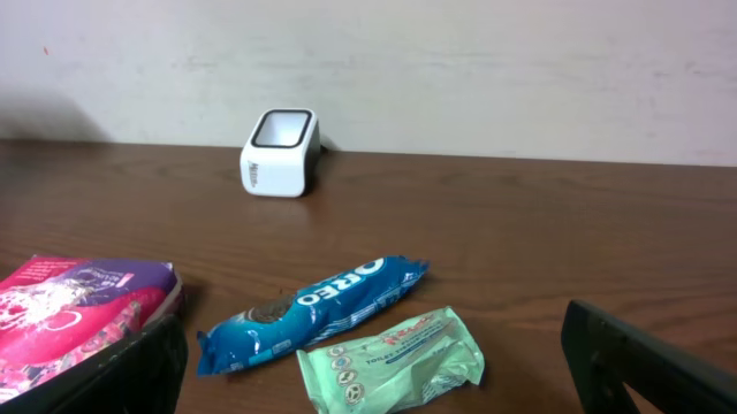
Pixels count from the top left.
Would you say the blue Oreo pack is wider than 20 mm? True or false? True.
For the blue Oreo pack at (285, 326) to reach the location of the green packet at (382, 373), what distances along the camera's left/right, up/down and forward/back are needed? Right: 70 mm, down: 17 mm, back: 39 mm.
